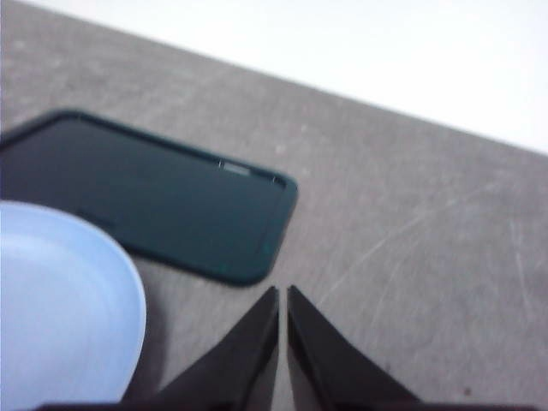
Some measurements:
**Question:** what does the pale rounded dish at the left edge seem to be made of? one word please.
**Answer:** plastic

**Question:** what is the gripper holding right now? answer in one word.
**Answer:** nothing

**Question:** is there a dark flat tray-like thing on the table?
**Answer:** yes, there's a dark flat one with rounded corners on the left side.

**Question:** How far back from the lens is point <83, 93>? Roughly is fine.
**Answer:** 47 cm

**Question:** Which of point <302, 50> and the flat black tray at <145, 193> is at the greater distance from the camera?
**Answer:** Point <302, 50>

